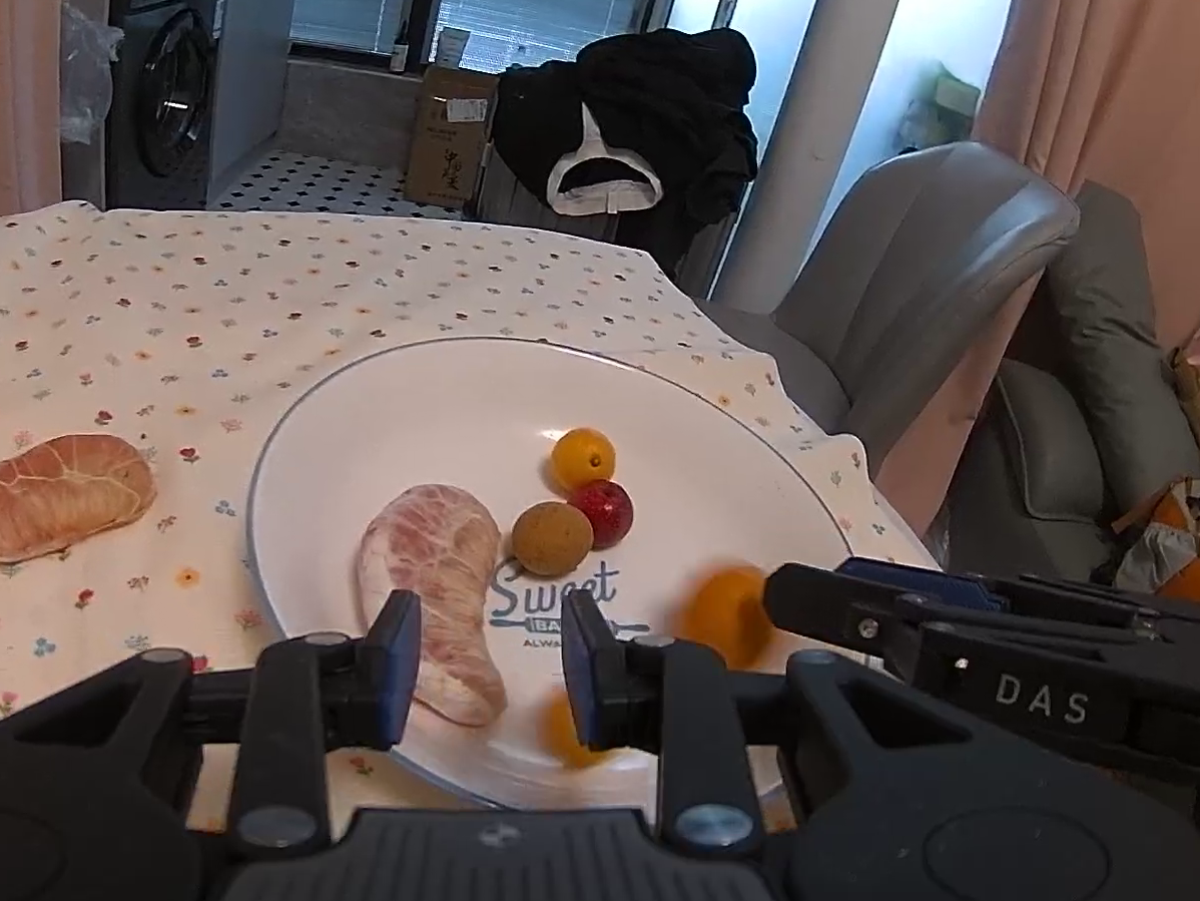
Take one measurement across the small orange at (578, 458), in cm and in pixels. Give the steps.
True size ≈ 2.5 cm
Edges: (551, 467), (613, 447)
Size in pixels = √((613 − 551)² + (467 − 447)²) = 65 px
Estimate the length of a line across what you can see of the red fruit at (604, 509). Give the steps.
True size ≈ 2.3 cm
Edges: (590, 482), (621, 539)
Size in pixels = √((621 − 590)² + (539 − 482)²) = 65 px
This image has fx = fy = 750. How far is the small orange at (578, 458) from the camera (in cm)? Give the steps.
Depth = focal length × true size ÷ size in pixels = 750 × 2.5 ÷ 65 = 28.8 cm
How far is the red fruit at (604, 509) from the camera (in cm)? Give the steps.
Depth = focal length × true size ÷ size in pixels = 750 × 2.3 ÷ 65 = 26.5 cm
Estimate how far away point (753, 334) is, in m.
1.17
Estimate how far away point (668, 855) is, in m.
0.06
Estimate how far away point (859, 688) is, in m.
0.08
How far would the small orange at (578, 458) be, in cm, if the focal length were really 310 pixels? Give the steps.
Depth = focal length × true size ÷ size in pixels = 310 × 2.5 ÷ 65 = 11.9 cm
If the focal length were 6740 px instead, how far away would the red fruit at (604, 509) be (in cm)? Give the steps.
Depth = focal length × true size ÷ size in pixels = 6740 × 2.3 ÷ 65 = 238.5 cm
